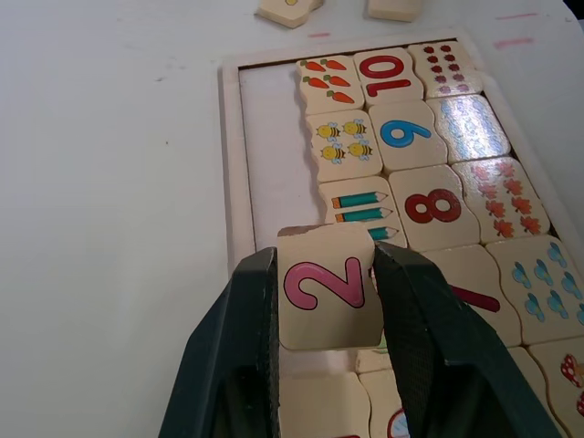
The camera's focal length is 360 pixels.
Q1. Measured side to side, is the number tile seen at x=436, y=218 larger than 5 centimetres? Answer yes or no.
A1. No

